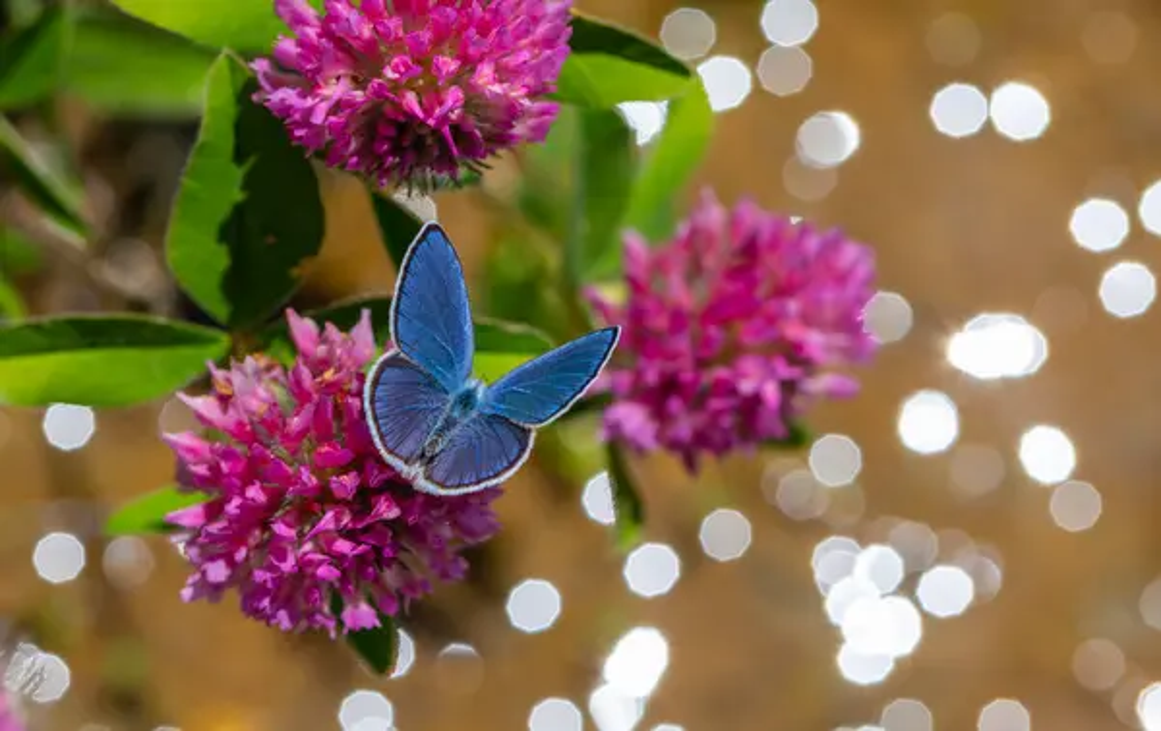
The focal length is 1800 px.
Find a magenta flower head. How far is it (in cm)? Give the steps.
Position in the image: (310, 494)
Edges: (213, 370), (399, 606)
Size in the image = sqrt((399 - 213)**2 + (606 - 370)**2) = 300 px
True size ~ 2.3 cm
Depth = focal length * true size / size in the image = 1800 * 2.3 / 300 = 13.8 cm
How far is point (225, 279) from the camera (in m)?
0.150
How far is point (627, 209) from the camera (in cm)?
18.1
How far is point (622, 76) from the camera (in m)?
0.146
